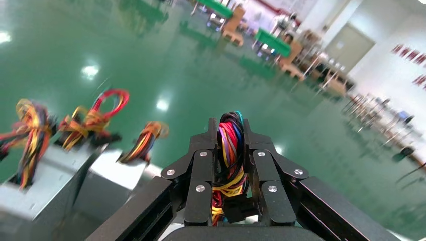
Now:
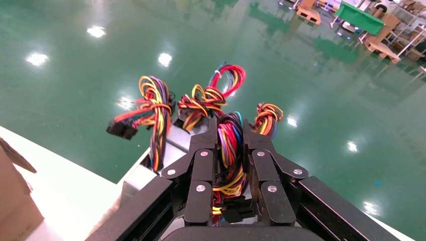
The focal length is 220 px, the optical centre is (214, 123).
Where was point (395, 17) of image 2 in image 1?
[300, 44]
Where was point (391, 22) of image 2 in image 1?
[297, 48]
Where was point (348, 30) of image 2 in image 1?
[266, 52]
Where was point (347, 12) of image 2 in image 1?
[264, 37]
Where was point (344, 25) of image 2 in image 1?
[262, 48]
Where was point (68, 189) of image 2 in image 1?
out of view
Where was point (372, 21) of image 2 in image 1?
[283, 46]
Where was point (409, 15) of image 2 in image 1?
[309, 44]
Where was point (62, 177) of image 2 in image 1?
out of view
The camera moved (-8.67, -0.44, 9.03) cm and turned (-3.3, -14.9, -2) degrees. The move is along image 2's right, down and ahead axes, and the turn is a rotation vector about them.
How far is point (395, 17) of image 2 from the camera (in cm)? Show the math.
In image 1: (300, 44)
Lens distortion: small
With the camera's turn undone = (300, 44) rotated by (3.3, 14.9, 2) degrees = (382, 20)
Parallax in x = 382 - 395 = -13 px
Pixels from centre = 382 - 214 = 168 px
Depth = (focal length * move right - pixels from centre * move ahead) / parallax = (220 * (-8.67) - 168 * 9.03) / (-13) = (-1907.4 - 1517.04) / (-13) = -3424.44 / (-13) = 263.4 cm
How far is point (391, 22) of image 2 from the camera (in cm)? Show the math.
In image 1: (297, 48)
Lens distortion: small
With the camera's turn undone = (297, 48) rotated by (3.3, 14.9, 2) degrees = (378, 25)
Parallax in x = 378 - 391 = -13 px
Pixels from centre = 378 - 214 = 164 px
Depth = (focal length * move right - pixels from centre * move ahead) / parallax = (220 * (-8.67) - 164 * 9.03) / (-13) = (-1907.4 - 1480.92) / (-13) = -3388.32 / (-13) = 260.6 cm
